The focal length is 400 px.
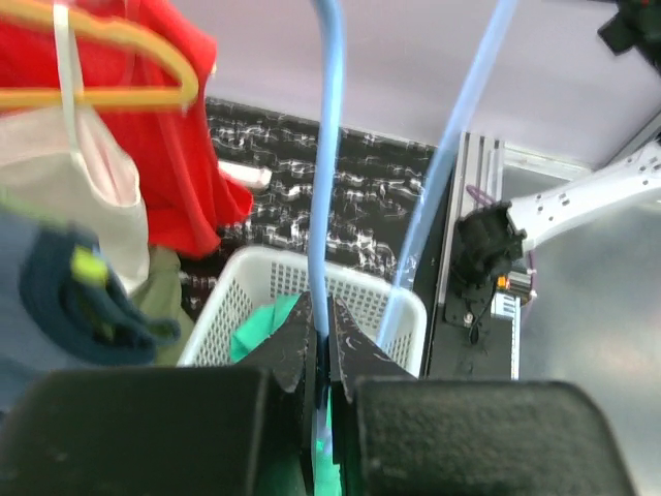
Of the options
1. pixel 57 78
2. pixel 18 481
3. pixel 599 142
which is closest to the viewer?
pixel 18 481

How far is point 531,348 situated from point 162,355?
529mm

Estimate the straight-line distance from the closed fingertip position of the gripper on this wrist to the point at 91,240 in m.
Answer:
0.14

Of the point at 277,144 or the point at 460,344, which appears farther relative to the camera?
the point at 277,144

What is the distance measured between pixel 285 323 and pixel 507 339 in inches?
22.81

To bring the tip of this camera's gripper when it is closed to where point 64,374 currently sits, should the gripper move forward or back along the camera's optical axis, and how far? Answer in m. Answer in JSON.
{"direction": "back", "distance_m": 0.115}

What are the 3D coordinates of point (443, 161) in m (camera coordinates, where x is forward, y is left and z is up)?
(0.778, -0.216, 0.174)

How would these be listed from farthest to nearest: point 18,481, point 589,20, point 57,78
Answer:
point 589,20 → point 57,78 → point 18,481

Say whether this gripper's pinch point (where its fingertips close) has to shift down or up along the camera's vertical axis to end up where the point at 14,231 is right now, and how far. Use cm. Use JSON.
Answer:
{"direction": "up", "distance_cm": 2.8}

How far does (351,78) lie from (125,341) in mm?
612

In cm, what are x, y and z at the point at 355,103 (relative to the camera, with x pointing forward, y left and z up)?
(80.0, -4.7, 29.5)

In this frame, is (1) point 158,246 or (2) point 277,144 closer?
(1) point 158,246

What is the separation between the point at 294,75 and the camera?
2.557ft

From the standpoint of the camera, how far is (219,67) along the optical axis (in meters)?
0.81

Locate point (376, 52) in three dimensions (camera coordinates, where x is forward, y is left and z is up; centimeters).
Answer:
(70.4, -7.8, 35.1)

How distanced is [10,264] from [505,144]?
0.83 metres

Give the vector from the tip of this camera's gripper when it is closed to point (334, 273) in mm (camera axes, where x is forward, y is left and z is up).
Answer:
(378, -5, -9)

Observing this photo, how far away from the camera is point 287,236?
67.0 cm

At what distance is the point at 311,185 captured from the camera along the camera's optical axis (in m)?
0.72

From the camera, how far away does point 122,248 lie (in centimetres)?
48.7

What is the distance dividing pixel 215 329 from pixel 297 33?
0.53 meters

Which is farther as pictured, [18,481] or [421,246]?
[421,246]

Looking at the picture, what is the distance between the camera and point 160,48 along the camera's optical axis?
0.29 m

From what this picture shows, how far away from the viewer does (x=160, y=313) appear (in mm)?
548

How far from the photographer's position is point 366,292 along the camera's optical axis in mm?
535

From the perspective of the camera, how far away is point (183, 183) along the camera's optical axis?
17.47 inches

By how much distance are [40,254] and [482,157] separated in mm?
760
